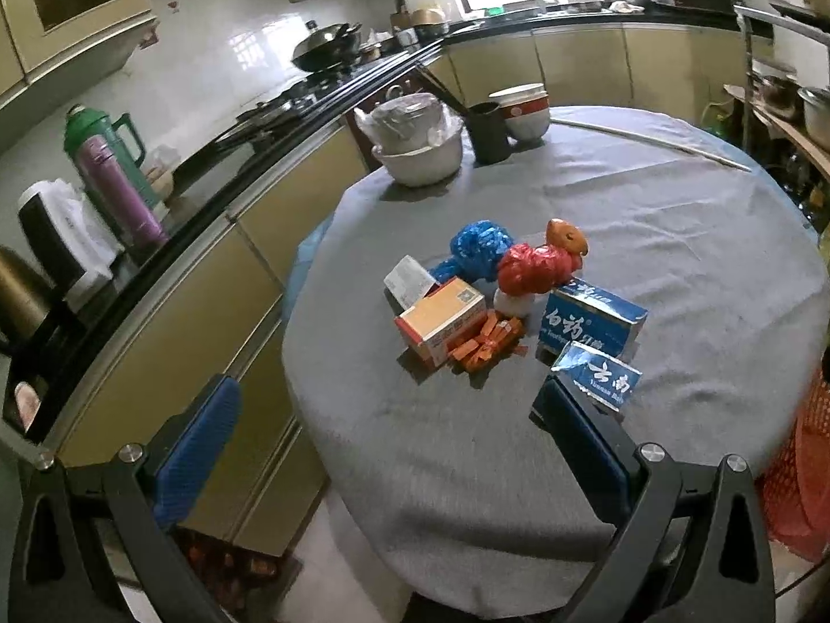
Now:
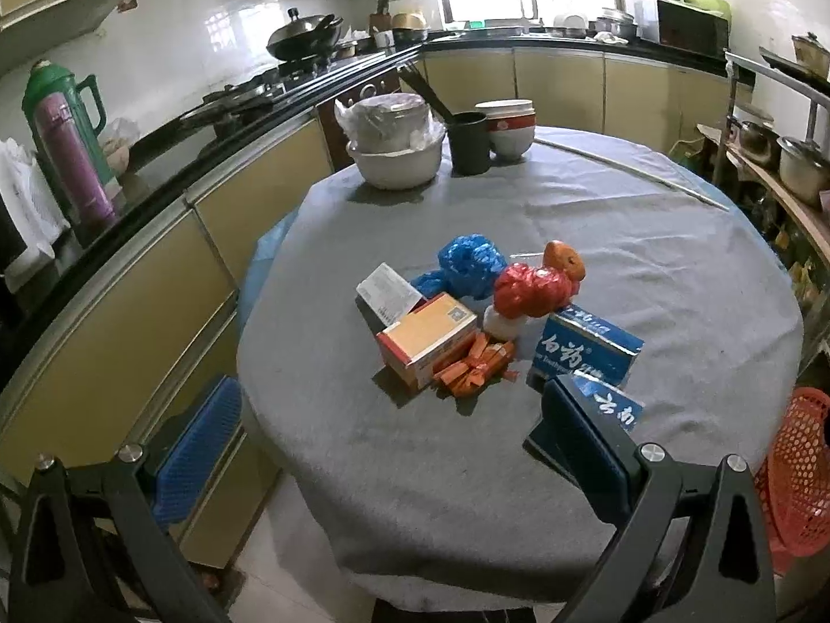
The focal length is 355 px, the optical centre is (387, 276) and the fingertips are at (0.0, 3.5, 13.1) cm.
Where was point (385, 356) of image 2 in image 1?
[405, 338]
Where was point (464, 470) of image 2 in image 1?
[474, 439]
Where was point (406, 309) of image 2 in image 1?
[421, 294]
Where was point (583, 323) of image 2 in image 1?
[585, 296]
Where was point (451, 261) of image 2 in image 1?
[460, 248]
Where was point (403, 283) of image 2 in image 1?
[421, 271]
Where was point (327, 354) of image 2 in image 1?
[358, 340]
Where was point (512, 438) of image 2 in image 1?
[521, 409]
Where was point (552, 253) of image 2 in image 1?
[551, 231]
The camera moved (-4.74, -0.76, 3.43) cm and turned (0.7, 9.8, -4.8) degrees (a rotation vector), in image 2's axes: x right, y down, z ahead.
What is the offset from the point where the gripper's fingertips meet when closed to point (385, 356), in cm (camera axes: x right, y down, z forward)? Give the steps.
Same point in image 1: (405, 338)
Lens distortion: small
Without the rotation = (405, 338) rotated by (-0.7, -9.8, 4.8) degrees = (339, 342)
Shift in x = 339 - 385 = -46 px
Pixels from centre = 339 - 387 = -48 px
Depth = (focal length * move right - pixels from centre * move ahead) / shift = (355 * (-4.74) - (-48) * 3.43) / (-46) = (-1682.7 - (-164.64)) / (-46) = -1518.06 / (-46) = 33.0 cm
Right of the camera ~ -0.3 cm
Down from the camera ~ 7.6 cm
From the fingertips = (right, down, depth) - fingertips = (-0.3, 7.6, 33.0) - (0.0, 3.5, 13.1) = (-0.3, 4.1, 19.9) cm
Between the fingers? no
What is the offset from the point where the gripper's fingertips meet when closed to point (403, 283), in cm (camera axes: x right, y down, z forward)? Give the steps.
Same point in image 1: (421, 271)
Lens distortion: small
Without the rotation = (421, 271) rotated by (-0.7, -9.8, 4.8) degrees = (360, 276)
Shift in x = 360 - 403 = -43 px
Pixels from centre = 360 - 387 = -27 px
Depth = (focal length * move right - pixels from centre * move ahead) / shift = (355 * (-4.74) - (-27) * 3.43) / (-43) = (-1682.7 - (-92.61)) / (-43) = -1590.09 / (-43) = 37.0 cm
Right of the camera = (x - centre x) * depth / focal length = (403 - 387) * 37.0 / 355 = 1.7 cm
Down from the camera = (y - centre y) * depth / focal length = (283 - 276) * 37.0 / 355 = 0.7 cm
From the fingertips = (right, down, depth) - fingertips = (1.7, 0.7, 37.0) - (0.0, 3.5, 13.1) = (1.7, -2.8, 23.9) cm
Between the fingers? no
